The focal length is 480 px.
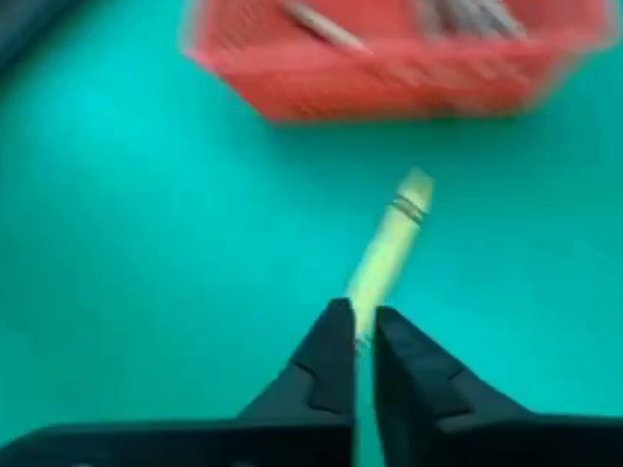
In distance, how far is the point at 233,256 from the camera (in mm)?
219

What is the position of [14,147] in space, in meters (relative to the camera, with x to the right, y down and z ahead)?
(-0.161, -0.047, 0.261)

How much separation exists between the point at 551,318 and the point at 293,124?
14.5cm

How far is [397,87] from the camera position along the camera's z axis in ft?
0.658

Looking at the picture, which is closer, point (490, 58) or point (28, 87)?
point (490, 58)

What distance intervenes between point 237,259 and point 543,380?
0.444 ft

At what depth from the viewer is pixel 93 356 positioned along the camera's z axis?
0.697 ft

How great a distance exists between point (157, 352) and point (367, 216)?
0.110m

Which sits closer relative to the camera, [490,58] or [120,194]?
[490,58]

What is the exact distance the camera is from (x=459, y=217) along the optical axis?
0.210m

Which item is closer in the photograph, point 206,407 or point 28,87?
point 206,407

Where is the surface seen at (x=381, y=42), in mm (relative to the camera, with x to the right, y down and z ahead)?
(35, -95, 239)

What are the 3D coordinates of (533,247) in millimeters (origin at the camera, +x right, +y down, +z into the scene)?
(93, 6, 200)

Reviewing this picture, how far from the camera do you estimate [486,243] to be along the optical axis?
0.204 metres

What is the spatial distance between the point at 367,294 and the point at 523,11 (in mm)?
143

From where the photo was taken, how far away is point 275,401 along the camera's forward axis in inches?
2.50

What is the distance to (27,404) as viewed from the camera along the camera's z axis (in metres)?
0.209

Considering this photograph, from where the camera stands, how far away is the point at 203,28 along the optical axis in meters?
0.192

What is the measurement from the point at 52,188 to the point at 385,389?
0.227m

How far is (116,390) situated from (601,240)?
0.215m

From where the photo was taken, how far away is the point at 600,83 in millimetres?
222
